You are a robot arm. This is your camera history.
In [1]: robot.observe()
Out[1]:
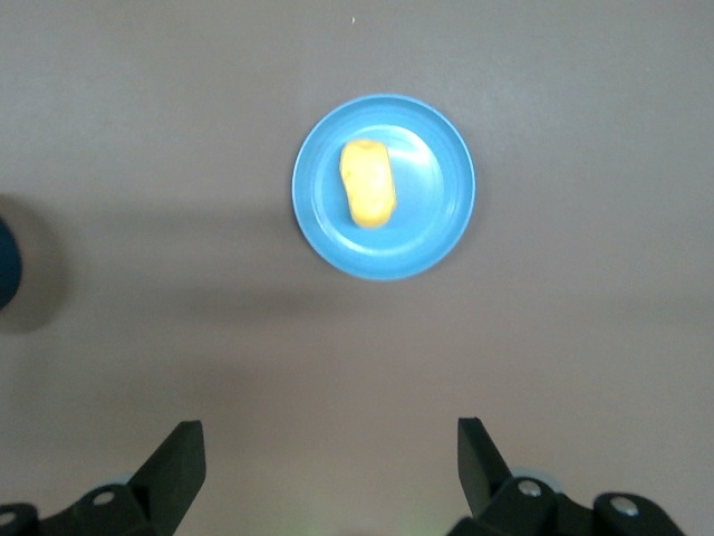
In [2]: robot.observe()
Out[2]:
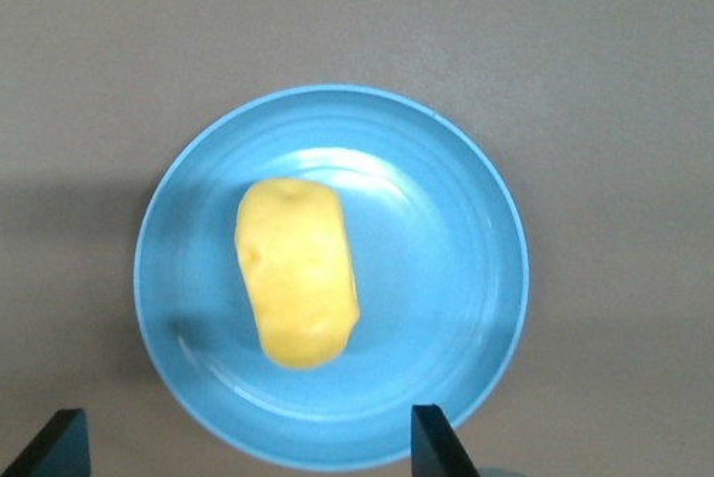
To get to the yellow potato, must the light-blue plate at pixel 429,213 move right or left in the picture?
left

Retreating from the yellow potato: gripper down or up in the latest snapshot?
down

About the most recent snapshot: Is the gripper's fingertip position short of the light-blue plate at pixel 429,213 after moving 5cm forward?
yes

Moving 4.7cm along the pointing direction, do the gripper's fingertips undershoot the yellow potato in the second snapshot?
yes

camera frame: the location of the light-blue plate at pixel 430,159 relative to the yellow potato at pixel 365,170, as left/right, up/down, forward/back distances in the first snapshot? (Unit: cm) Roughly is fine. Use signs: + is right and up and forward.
7, 2, 4

